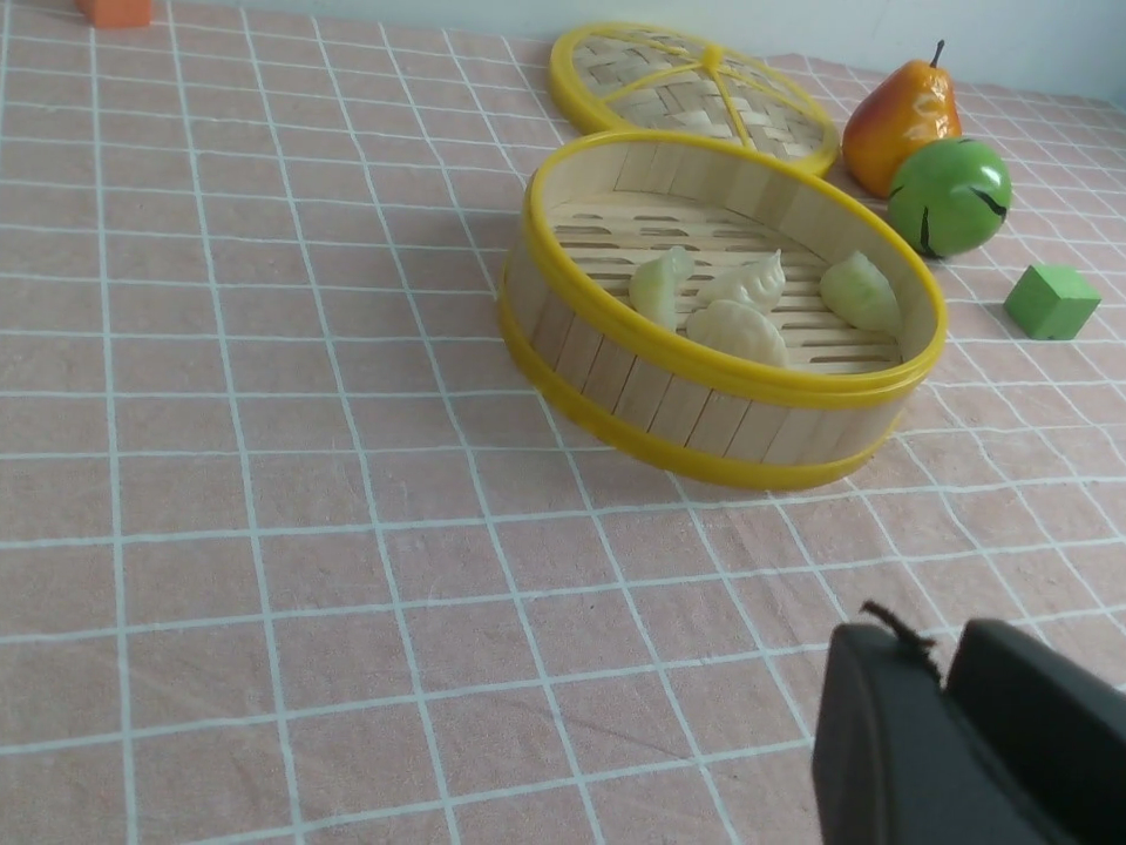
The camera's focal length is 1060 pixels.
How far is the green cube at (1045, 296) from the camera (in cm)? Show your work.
Real size ~ 5.2 cm
Opposite edges: (1023, 274), (1079, 330)
Size in the image = sqrt((1079 - 1023)**2 + (330 - 274)**2) = 79 px
Distance from the camera = focal length * real size / size in the image = 1060 * 5.2 / 79 = 69.8 cm
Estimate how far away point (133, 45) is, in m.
0.67
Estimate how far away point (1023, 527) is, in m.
0.56
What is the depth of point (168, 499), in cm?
41.0
